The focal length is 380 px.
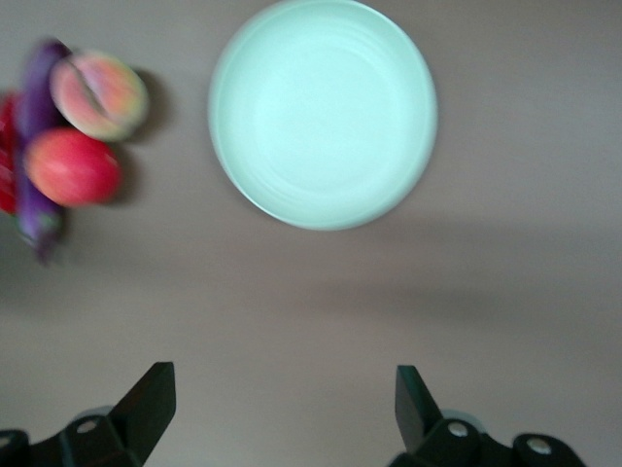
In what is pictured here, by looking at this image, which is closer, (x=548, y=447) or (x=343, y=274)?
(x=548, y=447)

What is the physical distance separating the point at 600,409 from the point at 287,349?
0.383m

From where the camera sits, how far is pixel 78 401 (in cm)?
50.8

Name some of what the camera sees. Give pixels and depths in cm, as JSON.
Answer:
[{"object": "green plate", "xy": [323, 111], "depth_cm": 40.2}]

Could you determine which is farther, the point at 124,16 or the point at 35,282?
the point at 35,282

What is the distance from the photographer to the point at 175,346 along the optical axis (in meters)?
0.478

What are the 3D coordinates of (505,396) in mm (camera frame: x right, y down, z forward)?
(235, 197, 455)

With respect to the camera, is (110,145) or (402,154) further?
(110,145)

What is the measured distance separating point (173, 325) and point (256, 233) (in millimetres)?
163

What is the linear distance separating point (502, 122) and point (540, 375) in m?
0.300

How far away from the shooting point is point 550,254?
0.415 meters

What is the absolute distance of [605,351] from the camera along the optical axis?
433mm

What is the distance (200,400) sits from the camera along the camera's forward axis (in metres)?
0.492

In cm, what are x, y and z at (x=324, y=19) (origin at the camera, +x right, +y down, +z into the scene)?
(1.1, -21.6, 37.4)

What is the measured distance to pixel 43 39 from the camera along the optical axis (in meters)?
0.410

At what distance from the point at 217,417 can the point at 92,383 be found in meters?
0.174

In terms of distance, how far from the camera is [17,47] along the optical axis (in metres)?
0.414

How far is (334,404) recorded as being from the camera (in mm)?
476
